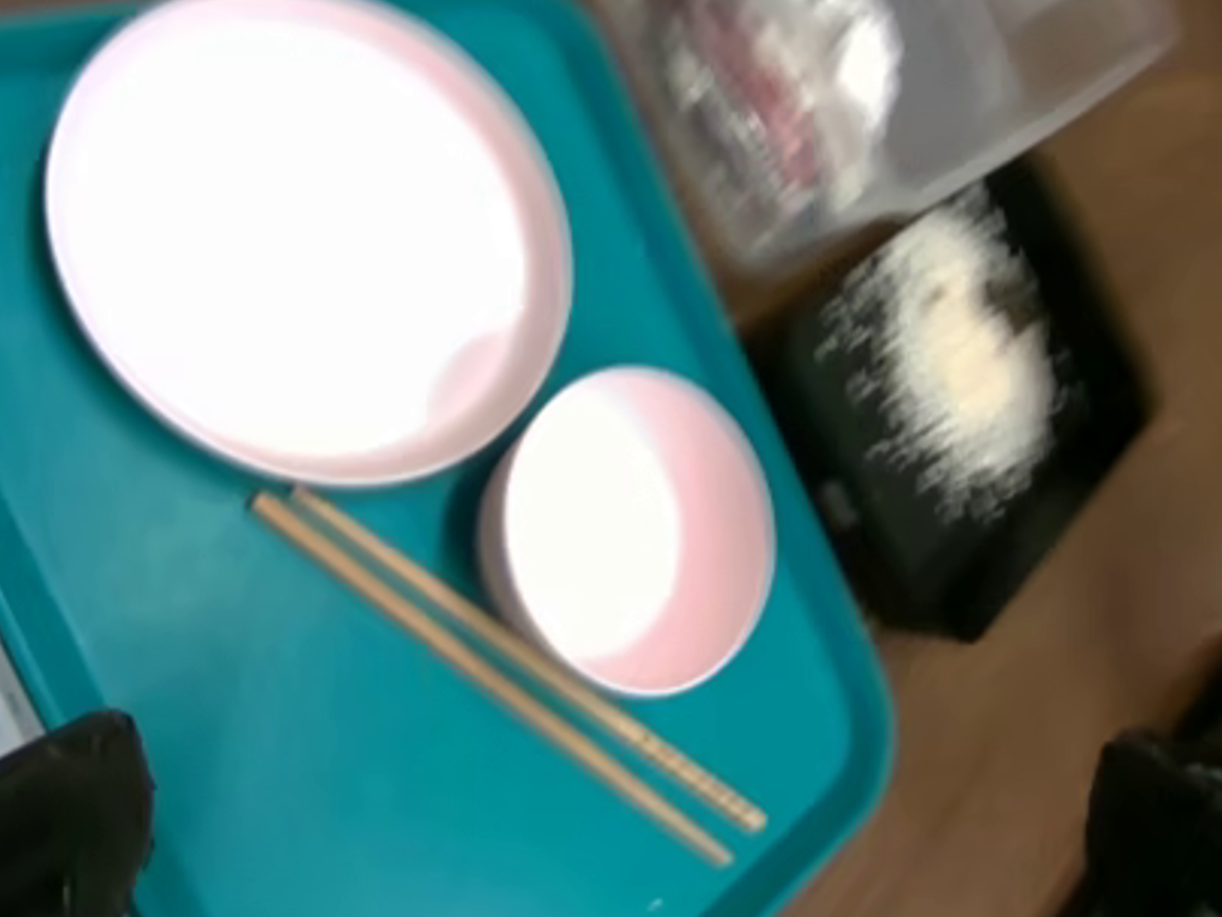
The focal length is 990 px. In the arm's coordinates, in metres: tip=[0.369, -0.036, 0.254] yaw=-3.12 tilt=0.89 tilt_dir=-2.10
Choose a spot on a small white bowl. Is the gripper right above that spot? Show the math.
Small white bowl: pixel (630, 509)
Spot straight below the gripper: (162, 707)
Gap right in the picture: about 0.161 m
Gap up in the picture: about 0.077 m
Picture right, in the arm's axes = (cos(yaw), sin(yaw)) = (cos(-3.12), sin(-3.12)) = (-1.000, -0.022)
Picture up, in the arm's axes = (-sin(yaw), cos(yaw)) = (0.022, -1.000)
Move = gap right * picture right + gap up * picture up = 0.161 * (-1.000, -0.022) + 0.077 * (0.022, -1.000) = (-0.159, -0.081) m
Target = tip + move = (0.369, -0.036) + (-0.159, -0.081) = (0.210, -0.117) m
Length of the move = sqrt((-0.159)^2 + (-0.081)^2) = 0.178 m
Lined up (within 0.02 m)? 0.178 >= 0.02, so no
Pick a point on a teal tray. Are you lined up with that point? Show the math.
Teal tray: pixel (382, 827)
Spot straight below the gripper: (162, 707)
Gap right in the picture: about 0.074 m
Gap up in the picture: about -0.040 m
Picture right, in the arm's axes = (cos(yaw), sin(yaw)) = (cos(-3.12), sin(-3.12)) = (-1.000, -0.022)
Picture up, in the arm's axes = (-sin(yaw), cos(yaw)) = (0.022, -1.000)
Move = gap right * picture right + gap up * picture up = 0.074 * (-1.000, -0.022) + (-0.040) * (0.022, -1.000) = (-0.075, 0.038) m
Target = tip + move = (0.369, -0.036) + (-0.075, 0.038) = (0.294, 0.002) m
Length of the move = sqrt((-0.075)^2 + 0.038^2) = 0.084 m
Lined up (within 0.02 m)? 0.084 >= 0.02, so no
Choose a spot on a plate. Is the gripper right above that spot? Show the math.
Plate: pixel (307, 213)
Spot straight below the gripper: (162, 707)
Gap right in the picture: about 0.027 m
Gap up in the picture: about 0.174 m
Picture right, in the arm's axes = (cos(yaw), sin(yaw)) = (cos(-3.12), sin(-3.12)) = (-1.000, -0.022)
Picture up, in the arm's axes = (-sin(yaw), cos(yaw)) = (0.022, -1.000)
Move = gap right * picture right + gap up * picture up = 0.027 * (-1.000, -0.022) + 0.174 * (0.022, -1.000) = (-0.023, -0.175) m
Target = tip + move = (0.369, -0.036) + (-0.023, -0.175) = (0.346, -0.211) m
Length of the move = sqrt((-0.023)^2 + (-0.175)^2) = 0.177 m
Lined up (within 0.02 m)? 0.177 >= 0.02, so no
